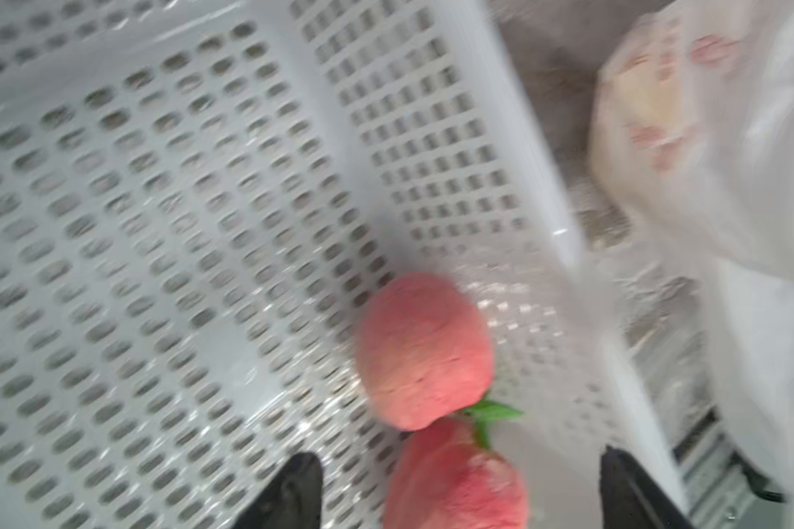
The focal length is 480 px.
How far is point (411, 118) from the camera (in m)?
0.20
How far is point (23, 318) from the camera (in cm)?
19.1
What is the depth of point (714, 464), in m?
0.40
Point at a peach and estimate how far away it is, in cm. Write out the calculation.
Pixel: (458, 496)
Edge pixels: (389, 493), (527, 519)
Size in the image = √((527 − 389)² + (519 − 493)²) = 140 px
True size ≈ 7.0 cm
Depth = focal length × true size ÷ size in the image = 480 × 7.0 ÷ 140 = 24.0 cm
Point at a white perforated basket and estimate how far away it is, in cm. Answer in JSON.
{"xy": [156, 107], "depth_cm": 21.1}
